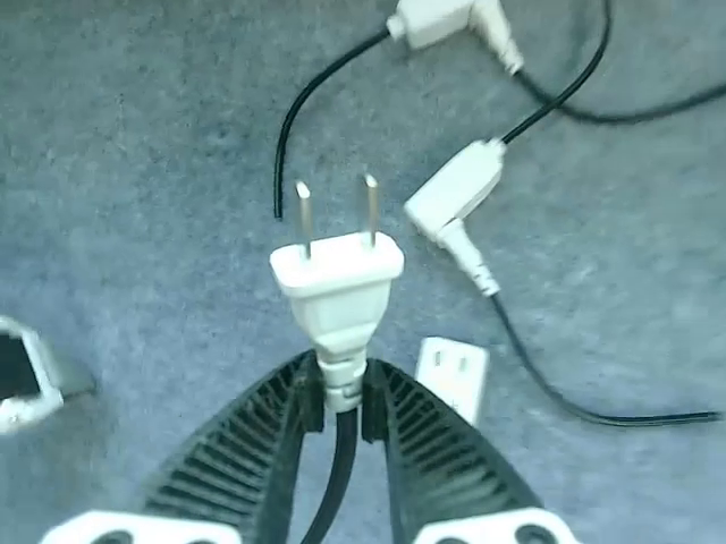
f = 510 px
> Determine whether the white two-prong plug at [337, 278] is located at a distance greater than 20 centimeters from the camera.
No.
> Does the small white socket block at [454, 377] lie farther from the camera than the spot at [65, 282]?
No.
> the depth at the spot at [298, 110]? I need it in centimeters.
30.1 centimeters.
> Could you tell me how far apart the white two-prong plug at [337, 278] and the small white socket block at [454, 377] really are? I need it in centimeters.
15.2 centimeters.
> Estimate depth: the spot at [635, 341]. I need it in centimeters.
24.4 centimeters.
